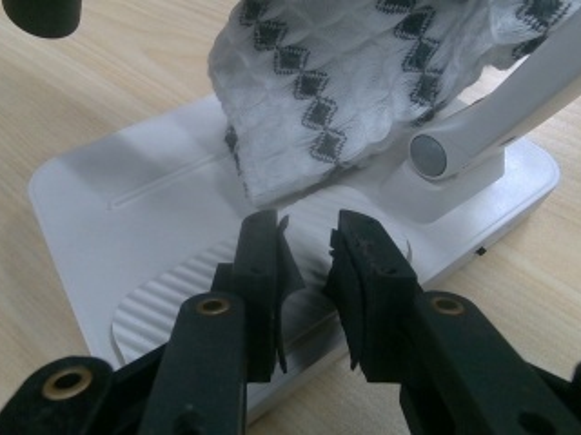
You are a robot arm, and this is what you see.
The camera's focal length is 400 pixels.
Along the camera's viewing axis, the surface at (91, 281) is 10.1 centimeters out.
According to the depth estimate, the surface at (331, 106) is 11.4 centimeters from the camera.
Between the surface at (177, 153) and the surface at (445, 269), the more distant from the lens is the surface at (177, 153).
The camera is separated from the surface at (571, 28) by 6.3 centimeters.
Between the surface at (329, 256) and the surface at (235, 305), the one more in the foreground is the surface at (235, 305).
